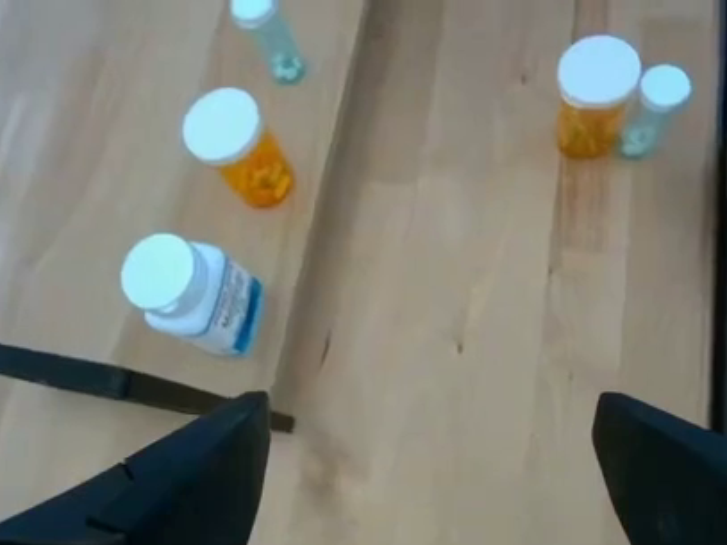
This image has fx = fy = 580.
Could you check if the orange bottle at (x=231, y=142) is to the left or right of the white bottle cap at (x=599, y=63) in this image?
A) left
B) right
-> A
Are the gripper's fingertips right or left of the small teal bottle at (x=274, y=34) from this viewpoint?
A) left
B) right
-> B
The gripper should line up with the white bottle cap at (x=599, y=63). Does that mean moving down or up in the image?
A) up
B) down
-> A
